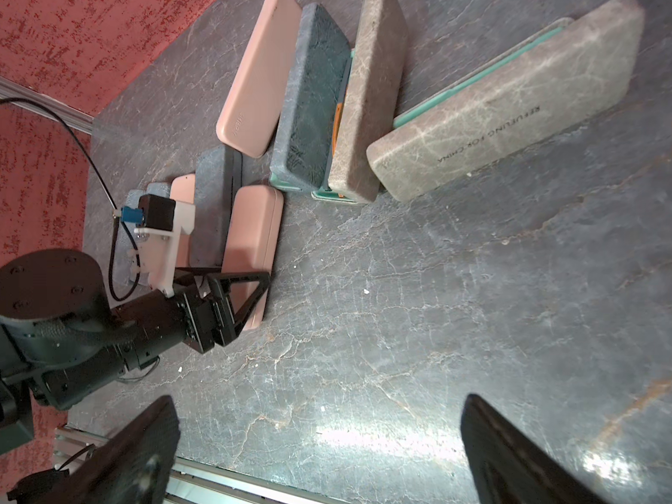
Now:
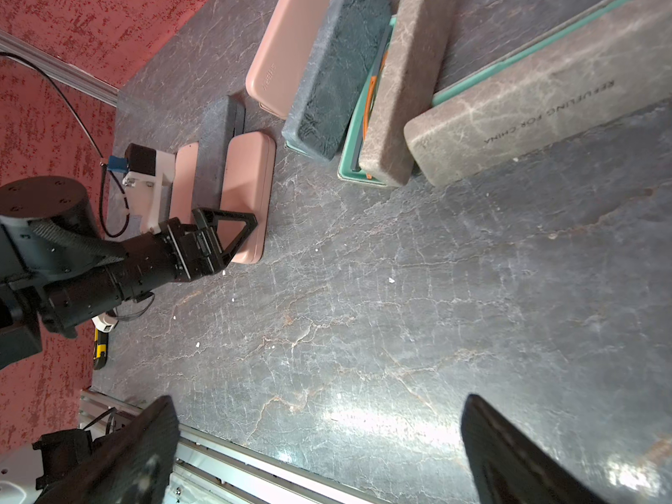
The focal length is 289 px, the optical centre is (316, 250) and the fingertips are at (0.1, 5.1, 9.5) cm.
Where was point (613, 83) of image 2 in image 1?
[539, 108]
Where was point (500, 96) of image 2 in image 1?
[445, 122]
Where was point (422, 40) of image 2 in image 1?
[378, 72]
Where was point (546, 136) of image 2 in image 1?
[491, 154]
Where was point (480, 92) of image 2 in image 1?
[429, 118]
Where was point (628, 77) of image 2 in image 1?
[550, 103]
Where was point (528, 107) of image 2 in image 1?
[471, 130]
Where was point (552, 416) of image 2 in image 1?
[517, 408]
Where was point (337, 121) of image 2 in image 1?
[320, 150]
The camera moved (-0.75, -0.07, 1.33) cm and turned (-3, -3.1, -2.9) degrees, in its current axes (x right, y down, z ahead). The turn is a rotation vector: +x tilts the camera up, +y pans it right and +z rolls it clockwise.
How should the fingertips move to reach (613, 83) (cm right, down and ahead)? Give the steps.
In image 1: (539, 108)
Lens distortion: small
Without the rotation = (539, 108) rotated by (3, 3.1, 2.9) degrees = (580, 94)
Disparity in x = 580 − 613 = -33 px
Pixels from centre = 580 − 316 = 264 px
Depth = (focal length × move right − pixels from centre × move ahead) / disparity = (289 × (-0.75) − 264 × 1.33) / (-33) = (-216.75 − 351.12) / (-33) = -567.87 / (-33) = 17.2 cm
Right of the camera ≈ 17.7 cm
Down from the camera ≈ -9.3 cm
Offset = (right, down, depth) − fingertips = (17.7, -9.3, 17.2) − (0.1, 5.1, 9.5) = (17.6, -14.4, 7.7) cm
Between the fingers? no
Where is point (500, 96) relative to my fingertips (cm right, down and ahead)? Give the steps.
In image 1: (445, 122)
Lens distortion: small
Without the rotation = (445, 122) rotated by (3, 3.1, 2.9) degrees = (475, 107)
Disparity in x = 475 − 500 = -25 px
Pixels from centre = 475 − 316 = 159 px
Depth = (focal length × move right − pixels from centre × move ahead) / disparity = (289 × (-0.75) − 159 × 1.33) / (-25) = (-216.75 − 211.47) / (-25) = -428.22 / (-25) = 17.1 cm
Right of the camera ≈ 10.9 cm
Down from the camera ≈ -8.5 cm
Offset = (right, down, depth) − fingertips = (10.9, -8.5, 17.1) − (0.1, 5.1, 9.5) = (10.8, -13.6, 7.6) cm
Between the fingers? no
